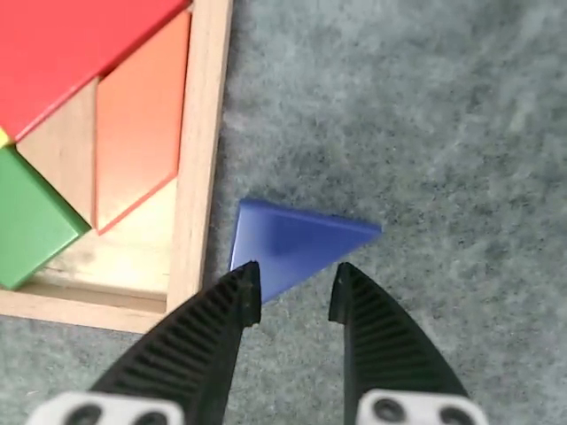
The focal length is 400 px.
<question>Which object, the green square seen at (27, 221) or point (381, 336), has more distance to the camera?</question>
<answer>green square seen at (27, 221)</answer>
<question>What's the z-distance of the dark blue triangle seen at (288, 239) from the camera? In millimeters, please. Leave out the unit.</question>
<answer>134</answer>
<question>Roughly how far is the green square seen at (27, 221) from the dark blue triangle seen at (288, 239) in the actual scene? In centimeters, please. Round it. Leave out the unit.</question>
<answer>8</answer>
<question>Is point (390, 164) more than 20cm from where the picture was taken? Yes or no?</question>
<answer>no</answer>
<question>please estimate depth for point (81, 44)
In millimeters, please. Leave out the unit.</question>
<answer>115</answer>
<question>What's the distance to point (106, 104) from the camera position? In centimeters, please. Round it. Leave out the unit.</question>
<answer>12</answer>
